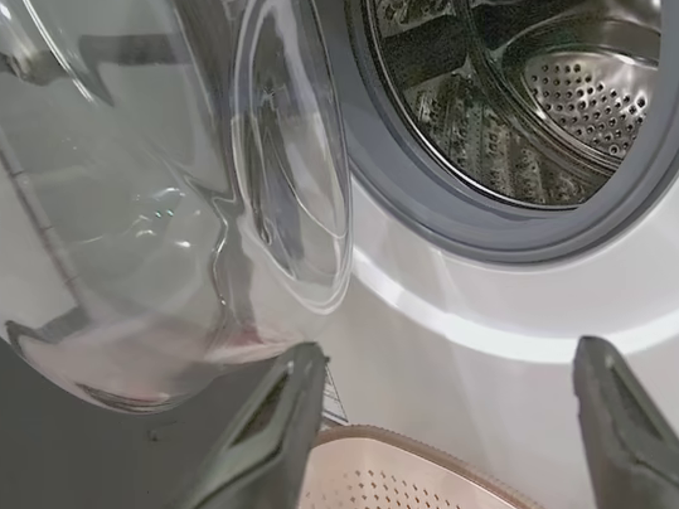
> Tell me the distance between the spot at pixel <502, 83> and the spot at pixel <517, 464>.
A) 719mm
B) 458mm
B
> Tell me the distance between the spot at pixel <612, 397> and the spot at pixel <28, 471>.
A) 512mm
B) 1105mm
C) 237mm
C
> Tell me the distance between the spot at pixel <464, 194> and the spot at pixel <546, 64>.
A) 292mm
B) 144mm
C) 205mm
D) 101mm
A
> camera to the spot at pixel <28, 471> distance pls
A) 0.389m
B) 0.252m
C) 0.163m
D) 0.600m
B
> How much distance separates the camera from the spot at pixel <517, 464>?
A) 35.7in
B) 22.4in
B
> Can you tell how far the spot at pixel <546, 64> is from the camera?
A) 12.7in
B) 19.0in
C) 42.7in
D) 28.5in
D
